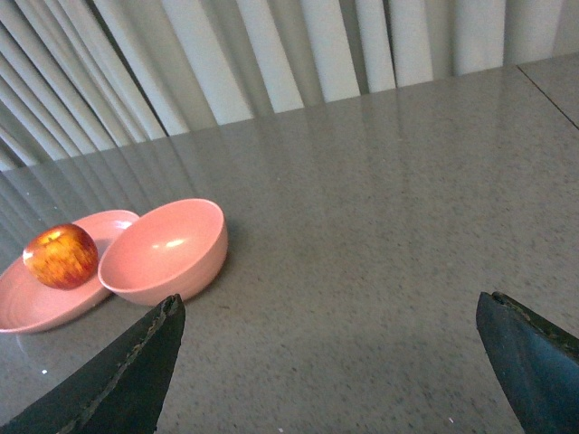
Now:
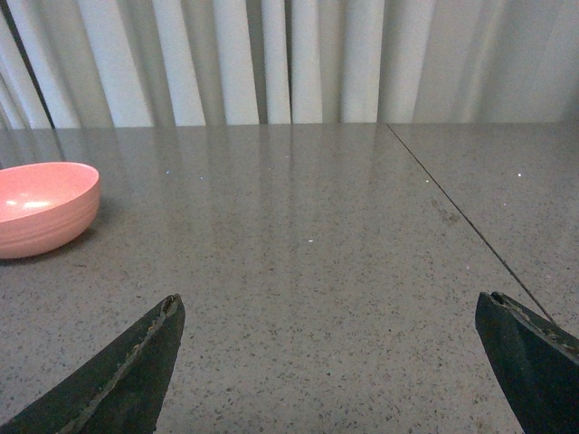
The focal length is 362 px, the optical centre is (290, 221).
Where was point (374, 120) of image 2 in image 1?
[499, 64]
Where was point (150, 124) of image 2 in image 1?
[250, 115]
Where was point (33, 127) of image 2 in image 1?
[151, 137]
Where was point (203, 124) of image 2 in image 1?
[301, 106]
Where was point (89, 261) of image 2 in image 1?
[230, 302]
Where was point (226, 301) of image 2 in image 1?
[369, 351]
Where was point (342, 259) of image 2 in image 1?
[491, 290]
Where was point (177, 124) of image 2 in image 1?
[276, 111]
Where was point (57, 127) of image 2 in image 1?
[170, 135]
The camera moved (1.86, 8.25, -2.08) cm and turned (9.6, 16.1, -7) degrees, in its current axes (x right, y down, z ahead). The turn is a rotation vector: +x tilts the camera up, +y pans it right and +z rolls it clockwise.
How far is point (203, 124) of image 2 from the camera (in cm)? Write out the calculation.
Match in image 1: (301, 106)
Lens distortion: small
Corrected for the turn = (301, 106) rotated by (-9.6, -16.1, 7) degrees = (209, 164)
Shift in y = 164 - 124 = 40 px
Pixels from centre = 164 - 221 = -57 px
Depth = (focal length · move down - pixels from centre · move ahead) / shift = (362 · 8.25 - (-57) · (-2.08)) / 40 = (2986.5 - 118.56) / 40 = 2867.94 / 40 = 71.7 cm
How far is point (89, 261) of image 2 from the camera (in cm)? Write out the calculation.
Match in image 1: (230, 302)
Lens distortion: small
Corrected for the turn = (230, 302) rotated by (-9.6, -16.1, 7) degrees = (95, 365)
Shift in y = 365 - 261 = 104 px
Pixels from centre = 365 - 221 = 144 px
Depth = (focal length · move down - pixels from centre · move ahead) / shift = (362 · 8.25 - 144 · (-2.08)) / 104 = (2986.5 - (-299.52)) / 104 = 3286.02 / 104 = 31.6 cm
